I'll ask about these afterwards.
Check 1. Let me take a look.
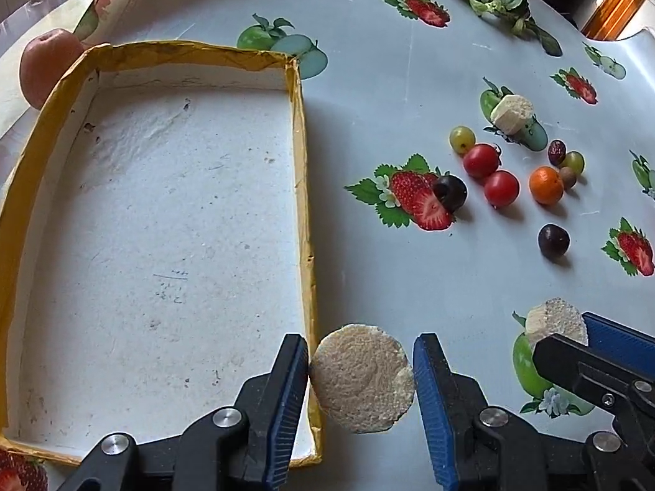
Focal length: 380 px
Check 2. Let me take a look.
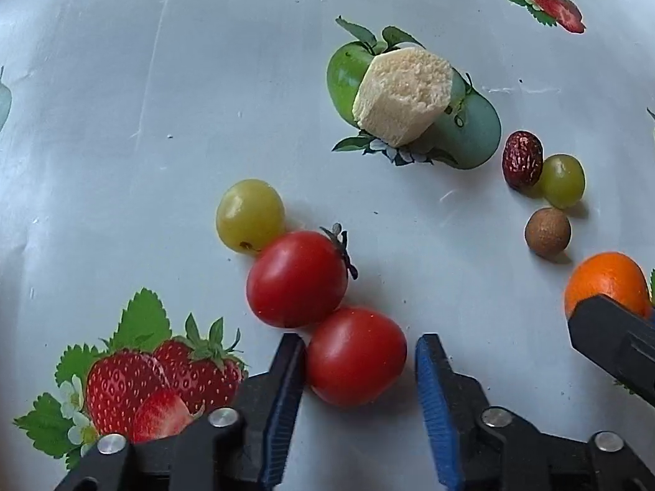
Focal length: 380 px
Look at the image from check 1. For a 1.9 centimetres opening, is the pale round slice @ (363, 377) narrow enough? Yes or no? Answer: no
